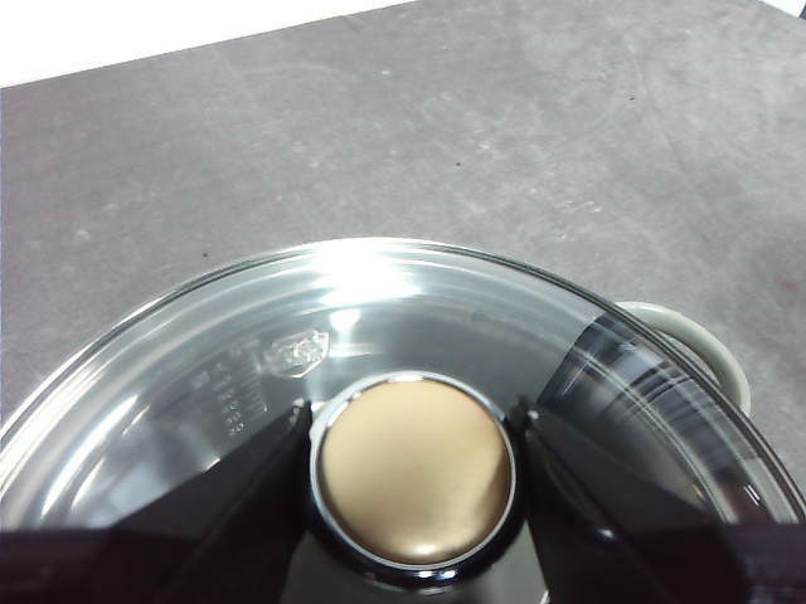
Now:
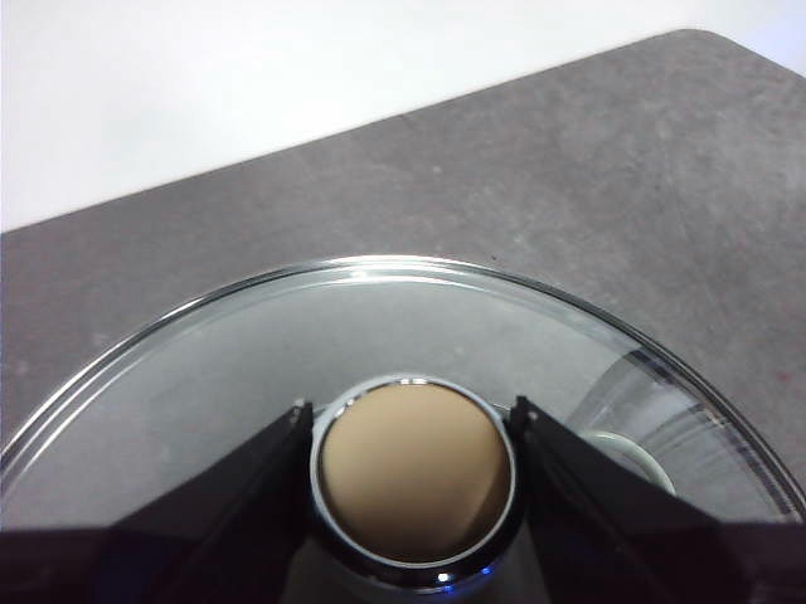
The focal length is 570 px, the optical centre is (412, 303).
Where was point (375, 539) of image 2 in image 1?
moved
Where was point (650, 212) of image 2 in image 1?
[628, 121]
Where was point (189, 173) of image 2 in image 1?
[80, 64]
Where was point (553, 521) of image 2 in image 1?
on the gripper
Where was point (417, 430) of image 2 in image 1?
moved
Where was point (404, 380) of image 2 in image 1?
moved
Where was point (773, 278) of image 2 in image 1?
[765, 187]
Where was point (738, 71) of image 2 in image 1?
out of view
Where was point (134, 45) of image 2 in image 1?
out of view
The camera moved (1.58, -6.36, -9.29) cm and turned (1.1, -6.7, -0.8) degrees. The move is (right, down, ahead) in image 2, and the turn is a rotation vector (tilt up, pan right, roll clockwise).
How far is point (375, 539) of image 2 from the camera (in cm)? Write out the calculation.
Same point in image 1: it moved, so can't triangulate
Depth by eye ≈ 9.9 cm
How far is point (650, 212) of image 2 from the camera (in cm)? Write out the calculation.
Same point in image 1: (628, 121)
Lens distortion: small
Without the rotation = (628, 121) rotated by (-1.1, 6.7, 0.8) degrees = (709, 127)
Shift in y = 127 − 212 = -85 px
Pixels from centre = 127 − 303 = -176 px
Depth = (focal length × move down − pixels from centre × move ahead) / shift = (570 × (-6.36) − (-176) × (-9.29)) / (-85) = (-3625.2 − 1635.04) / (-85) = -5260.24 / (-85) = 61.9 cm
